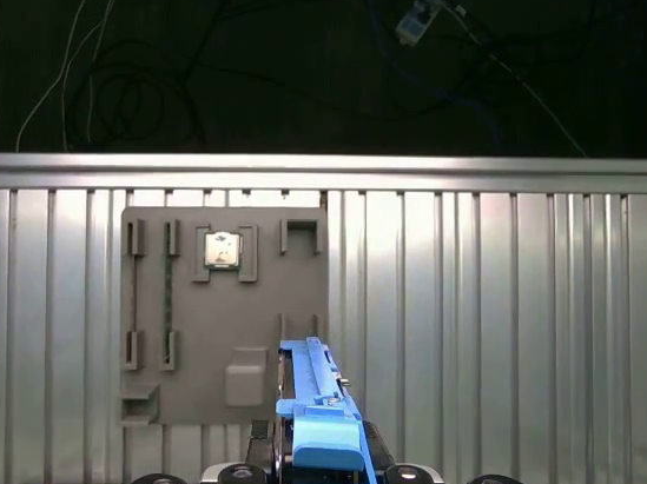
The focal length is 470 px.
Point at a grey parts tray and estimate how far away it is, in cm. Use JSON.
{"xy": [223, 283], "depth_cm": 46.7}
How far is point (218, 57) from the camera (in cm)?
132.6
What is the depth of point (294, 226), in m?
0.464
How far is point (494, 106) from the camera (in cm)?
135.0
